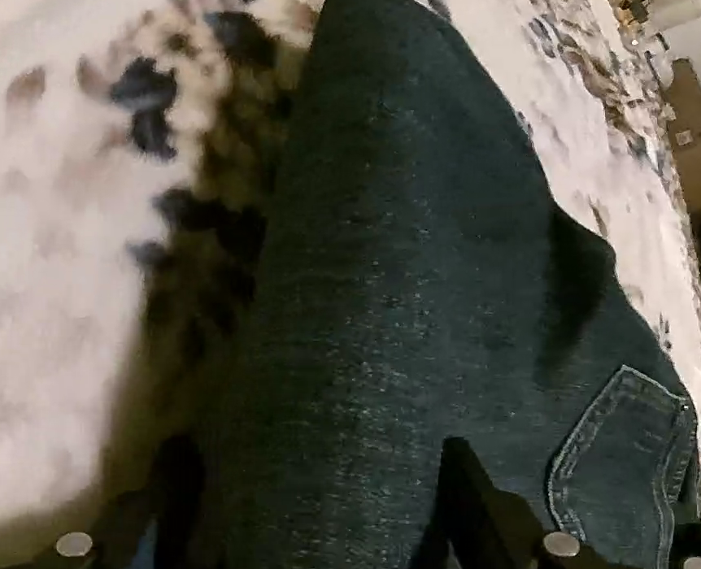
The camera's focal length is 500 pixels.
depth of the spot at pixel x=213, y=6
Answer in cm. 17.0 cm.
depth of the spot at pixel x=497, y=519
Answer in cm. 8.2 cm.
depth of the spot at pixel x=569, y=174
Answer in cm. 34.4 cm.
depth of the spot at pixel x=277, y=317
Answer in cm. 10.6 cm.
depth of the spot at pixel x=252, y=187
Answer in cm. 16.3 cm.
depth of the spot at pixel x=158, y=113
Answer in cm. 14.7 cm.
